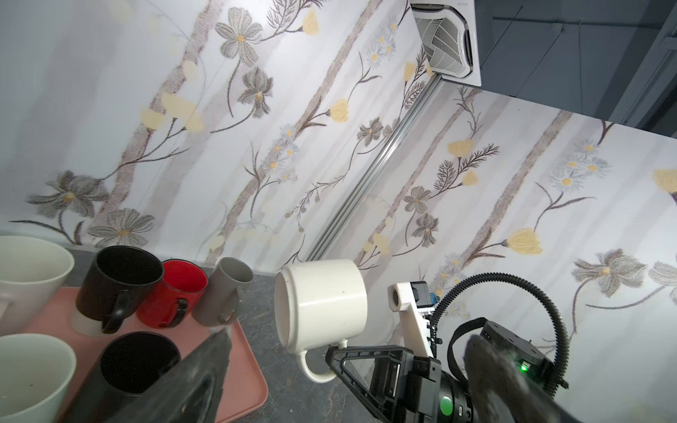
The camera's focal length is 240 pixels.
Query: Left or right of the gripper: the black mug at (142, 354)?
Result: Pretty sure it's left.
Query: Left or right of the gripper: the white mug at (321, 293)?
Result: Pretty sure it's left.
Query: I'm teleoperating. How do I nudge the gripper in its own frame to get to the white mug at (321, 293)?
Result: You'd move 0.9 in to the left, 3.3 in down and 4.3 in forward.
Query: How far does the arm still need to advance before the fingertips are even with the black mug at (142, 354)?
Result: That'd be 5.4 in.
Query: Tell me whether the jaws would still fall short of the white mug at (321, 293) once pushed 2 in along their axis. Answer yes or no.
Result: yes
